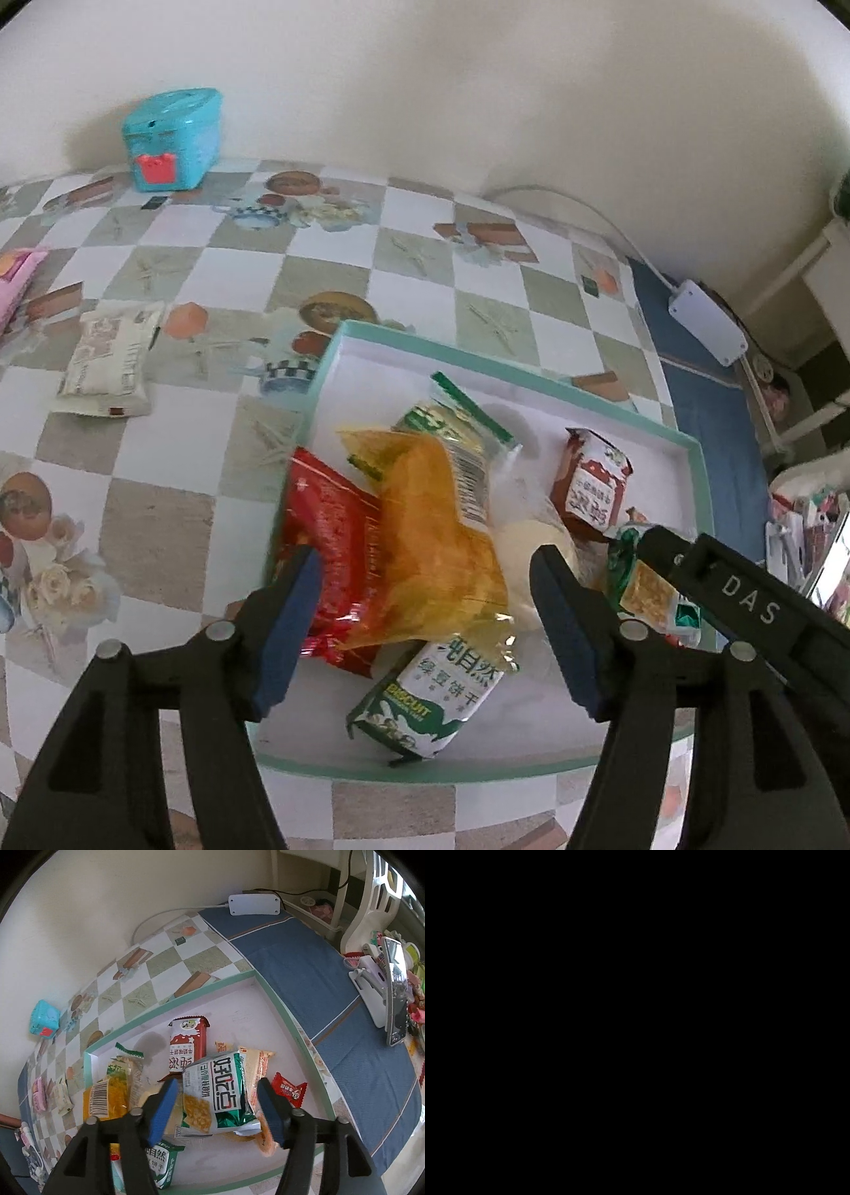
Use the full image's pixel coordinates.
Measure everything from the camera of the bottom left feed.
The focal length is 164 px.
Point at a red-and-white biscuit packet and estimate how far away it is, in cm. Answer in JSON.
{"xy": [187, 1046], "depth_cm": 17.8}
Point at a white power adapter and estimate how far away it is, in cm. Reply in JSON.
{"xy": [254, 904], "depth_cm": 27.2}
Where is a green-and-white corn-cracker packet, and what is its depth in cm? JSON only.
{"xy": [220, 1094], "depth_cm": 11.6}
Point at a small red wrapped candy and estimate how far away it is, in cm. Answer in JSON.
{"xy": [289, 1089], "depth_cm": 15.2}
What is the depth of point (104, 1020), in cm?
25.6
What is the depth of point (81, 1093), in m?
0.213
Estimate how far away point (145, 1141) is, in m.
0.057
